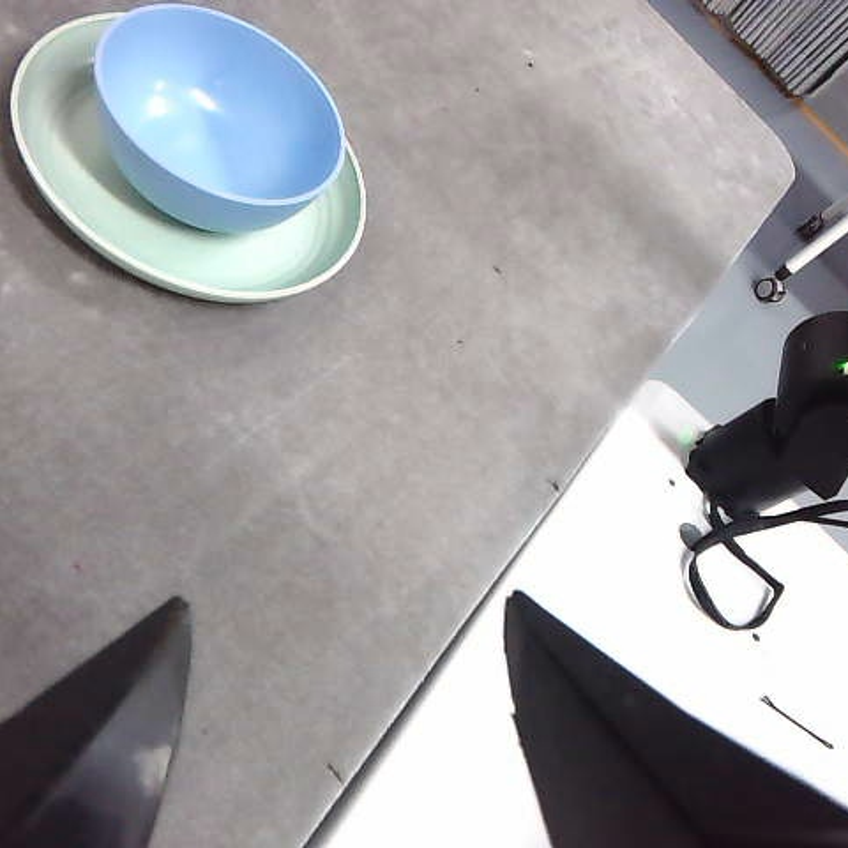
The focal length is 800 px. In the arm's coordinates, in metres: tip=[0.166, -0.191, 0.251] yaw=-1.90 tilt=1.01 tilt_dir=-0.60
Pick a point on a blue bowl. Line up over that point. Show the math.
Blue bowl: at (221, 124)
Going straight down, the gripper lands at: (118, 827)
Offset right in the image ≈ -0.003 m
Offset up in the image ≈ 0.379 m
Image right, in the arm's axes = (cos(yaw), sin(yaw)) = (cos(-1.90), sin(-1.90)) = (-0.323, -0.946)
Image up, in the arm's axes = (-sin(yaw), cos(yaw)) = (0.946, -0.323)
Move = offset right × image right + offset up × image up = -0.003 × (-0.323, -0.946) + 0.379 × (0.946, -0.323) = (0.360, -0.120) m
Target = tip + move = (0.166, -0.191) + (0.360, -0.120) = (0.526, -0.311) m
Distance to move = √(0.360² + (-0.120)²) = 0.379 m
Already lined up (within 0.02 m)? 0.379 ≥ 0.02, so no
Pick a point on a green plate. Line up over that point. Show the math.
Green plate: at (272, 264)
Going straight down, the gripper lands at: (118, 827)
Offset right in the image ≈ 0.038 m
Offset up in the image ≈ 0.291 m
Image right, in the arm's axes = (cos(yaw), sin(yaw)) = (cos(-1.90), sin(-1.90)) = (-0.323, -0.946)
Image up, in the arm's axes = (-sin(yaw), cos(yaw)) = (0.946, -0.323)
Move = offset right × image right + offset up × image up = 0.038 × (-0.323, -0.946) + 0.291 × (0.946, -0.323) = (0.263, -0.130) m
Target = tip + move = (0.166, -0.191) + (0.263, -0.130) = (0.429, -0.321) m
Distance to move = √(0.263² + (-0.130)²) = 0.293 m
Already lined up (within 0.02 m)? 0.293 ≥ 0.02, so no
